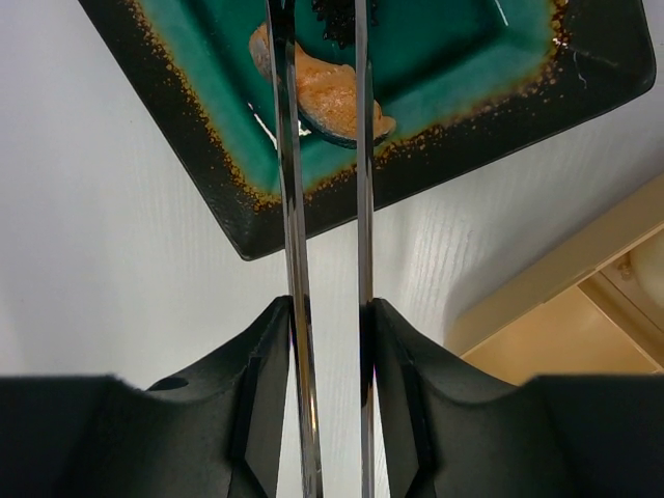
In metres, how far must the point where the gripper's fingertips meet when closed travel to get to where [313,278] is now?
0.102

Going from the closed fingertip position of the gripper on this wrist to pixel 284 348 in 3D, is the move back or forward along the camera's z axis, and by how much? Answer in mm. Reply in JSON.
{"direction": "back", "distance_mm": 28}

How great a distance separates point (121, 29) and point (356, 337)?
0.693ft

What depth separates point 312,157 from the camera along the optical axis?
207 millimetres

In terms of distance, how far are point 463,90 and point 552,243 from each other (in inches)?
3.55

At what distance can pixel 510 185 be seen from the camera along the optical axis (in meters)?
0.198

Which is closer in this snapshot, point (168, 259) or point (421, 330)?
point (421, 330)

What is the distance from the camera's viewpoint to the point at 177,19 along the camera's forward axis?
19.2cm

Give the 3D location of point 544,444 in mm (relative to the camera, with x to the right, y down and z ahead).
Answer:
(18, 16, 34)

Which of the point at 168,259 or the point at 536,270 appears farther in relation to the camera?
the point at 168,259

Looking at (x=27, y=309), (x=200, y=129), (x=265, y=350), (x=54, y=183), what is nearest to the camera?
(x=265, y=350)

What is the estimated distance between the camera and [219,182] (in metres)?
0.219

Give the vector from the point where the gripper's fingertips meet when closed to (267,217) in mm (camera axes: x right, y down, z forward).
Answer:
(-36, -39, 74)

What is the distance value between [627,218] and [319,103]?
0.474 ft

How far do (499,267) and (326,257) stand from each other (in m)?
0.097

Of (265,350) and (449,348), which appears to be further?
(449,348)

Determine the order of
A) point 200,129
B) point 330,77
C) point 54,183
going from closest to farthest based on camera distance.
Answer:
point 330,77, point 200,129, point 54,183

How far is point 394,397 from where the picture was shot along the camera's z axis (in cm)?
9.4

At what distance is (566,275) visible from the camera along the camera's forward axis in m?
0.177

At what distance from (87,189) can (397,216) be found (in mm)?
206

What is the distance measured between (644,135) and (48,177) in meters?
0.345

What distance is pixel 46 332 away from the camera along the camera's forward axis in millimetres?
345

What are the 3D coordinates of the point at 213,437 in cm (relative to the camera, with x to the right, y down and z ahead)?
(-1.7, 2.5, 5.4)

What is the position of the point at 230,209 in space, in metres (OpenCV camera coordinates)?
(-0.058, -0.024, 0.224)

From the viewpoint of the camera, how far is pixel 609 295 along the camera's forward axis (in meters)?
0.202

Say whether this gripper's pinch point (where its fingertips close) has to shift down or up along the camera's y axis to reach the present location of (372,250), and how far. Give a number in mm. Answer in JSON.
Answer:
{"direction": "up", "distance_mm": 21}

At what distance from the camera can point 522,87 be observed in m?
0.166
